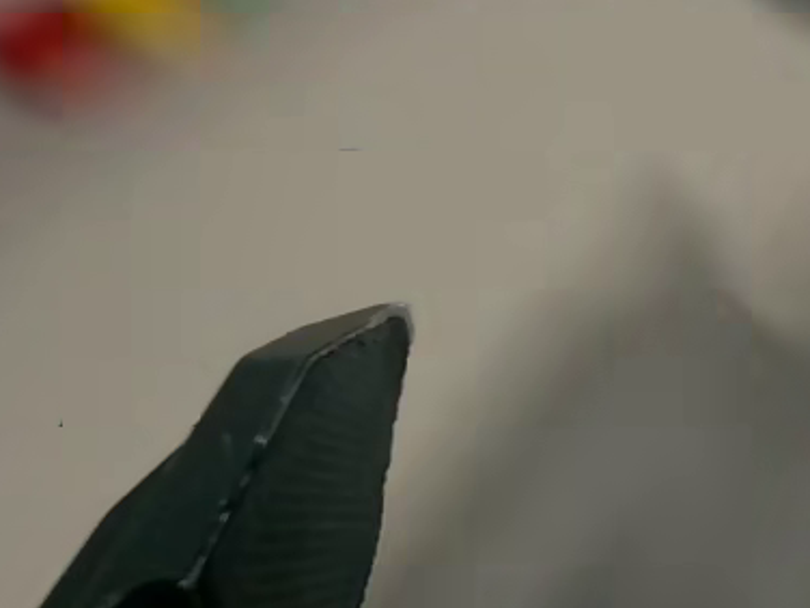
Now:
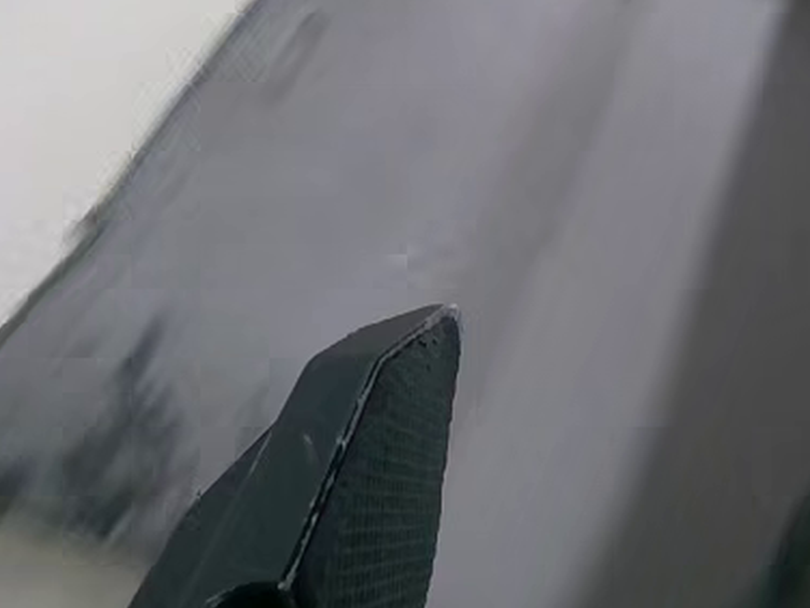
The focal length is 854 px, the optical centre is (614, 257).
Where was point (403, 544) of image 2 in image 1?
on the gripper
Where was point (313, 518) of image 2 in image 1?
on the gripper
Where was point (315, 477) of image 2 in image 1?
on the gripper
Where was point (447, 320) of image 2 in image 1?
on the gripper
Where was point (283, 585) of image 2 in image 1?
on the gripper
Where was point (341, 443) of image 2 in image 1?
on the gripper
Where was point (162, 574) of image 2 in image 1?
on the gripper
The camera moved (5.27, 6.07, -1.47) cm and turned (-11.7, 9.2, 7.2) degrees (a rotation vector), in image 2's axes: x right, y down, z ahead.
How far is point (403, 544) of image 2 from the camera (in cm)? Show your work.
In image 1: it moves with the camera, so can't triangulate
Estimated depth ≈ 7.6 cm
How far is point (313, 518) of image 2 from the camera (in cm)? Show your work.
In image 1: it moves with the camera, so can't triangulate
Estimated depth ≈ 6.1 cm
